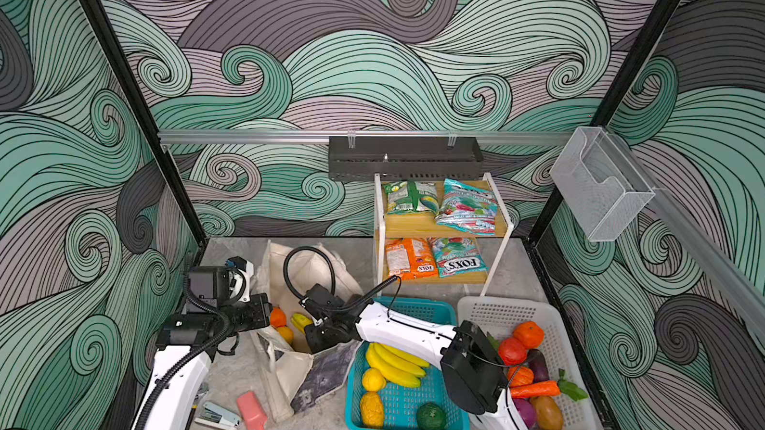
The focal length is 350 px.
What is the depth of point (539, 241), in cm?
125.1
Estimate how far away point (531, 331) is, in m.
0.928
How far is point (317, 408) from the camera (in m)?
0.861
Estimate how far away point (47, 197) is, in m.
0.645
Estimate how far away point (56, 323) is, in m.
0.674
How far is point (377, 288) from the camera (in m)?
0.592
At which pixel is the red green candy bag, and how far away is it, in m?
(465, 208), 0.784 m
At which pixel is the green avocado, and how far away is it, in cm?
(431, 418), 79.1 cm
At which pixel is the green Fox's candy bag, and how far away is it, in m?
(453, 256), 0.933 m
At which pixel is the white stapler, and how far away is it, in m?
(219, 419), 0.818 m
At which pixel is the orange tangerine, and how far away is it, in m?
(530, 335), 0.925 m
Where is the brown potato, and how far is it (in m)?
(549, 416), 0.797 m
